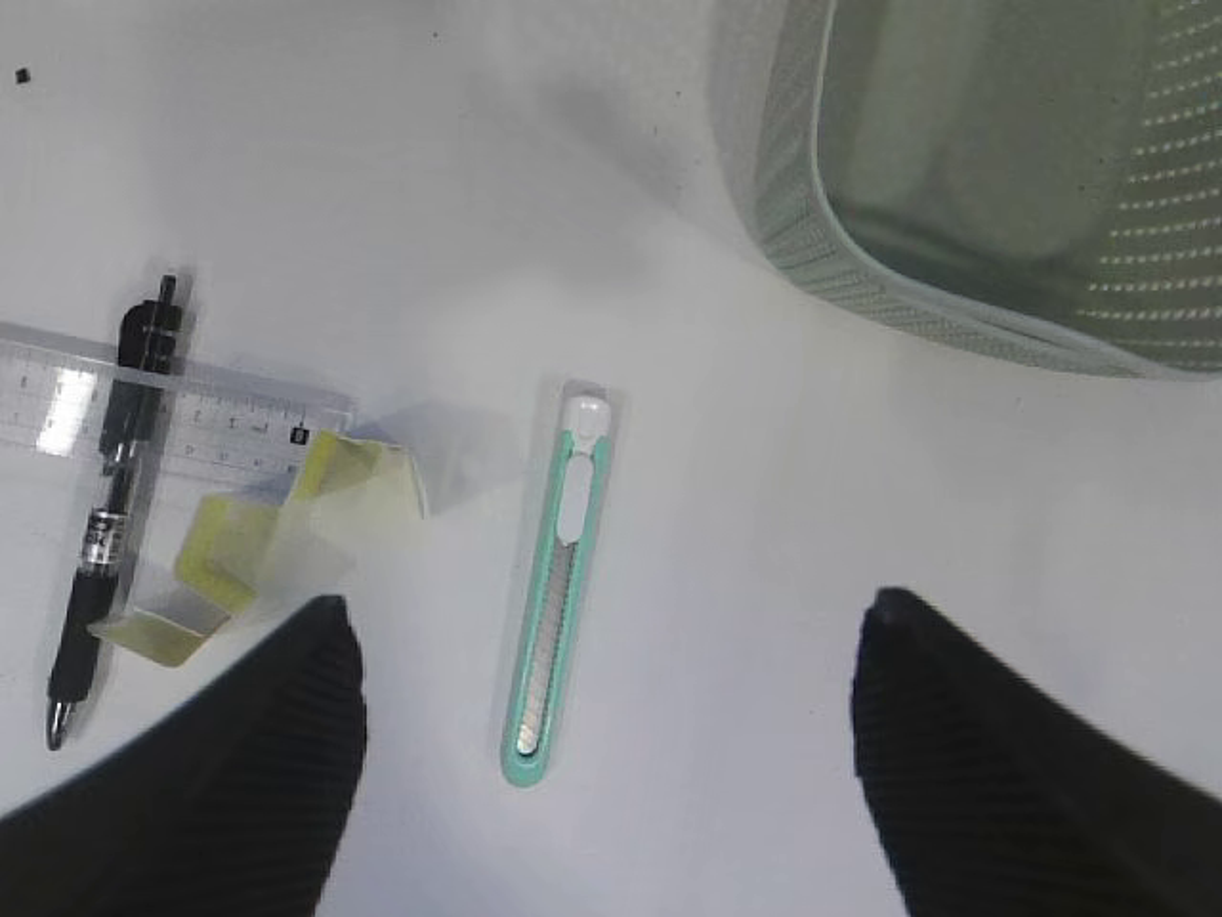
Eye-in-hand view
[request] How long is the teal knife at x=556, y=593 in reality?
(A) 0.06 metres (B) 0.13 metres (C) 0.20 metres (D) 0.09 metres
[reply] (B)
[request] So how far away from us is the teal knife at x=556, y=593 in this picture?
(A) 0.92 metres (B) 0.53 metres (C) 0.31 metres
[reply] (C)
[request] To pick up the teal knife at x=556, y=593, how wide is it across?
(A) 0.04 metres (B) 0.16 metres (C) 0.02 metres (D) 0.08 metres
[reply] (C)
